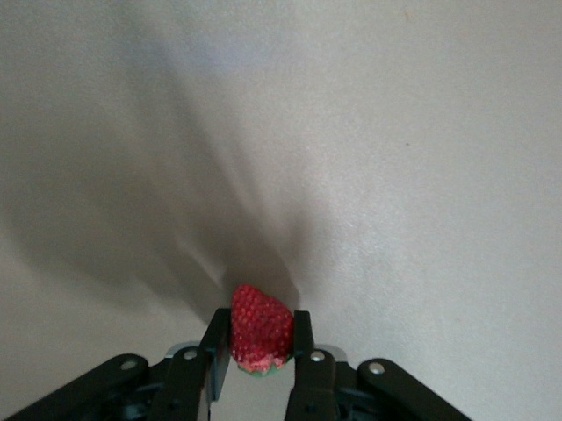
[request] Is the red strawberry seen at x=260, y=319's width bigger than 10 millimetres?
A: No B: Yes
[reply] B: Yes
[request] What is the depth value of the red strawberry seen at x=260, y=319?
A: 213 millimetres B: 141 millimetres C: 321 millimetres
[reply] B: 141 millimetres
